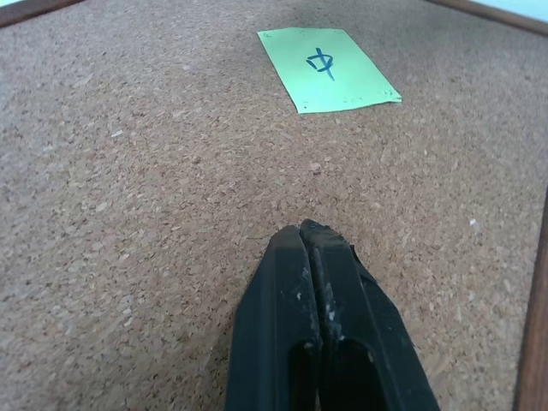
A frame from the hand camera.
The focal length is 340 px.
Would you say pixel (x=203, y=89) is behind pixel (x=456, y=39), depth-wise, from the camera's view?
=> no
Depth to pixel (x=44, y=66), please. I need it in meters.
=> The camera is 0.154 m from pixel (x=44, y=66).
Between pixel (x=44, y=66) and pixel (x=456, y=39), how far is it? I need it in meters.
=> Roughly 0.228 m.
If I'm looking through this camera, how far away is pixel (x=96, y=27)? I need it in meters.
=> Maybe 0.180 m.
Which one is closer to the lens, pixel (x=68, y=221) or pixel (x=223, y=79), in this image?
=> Going with pixel (x=68, y=221).
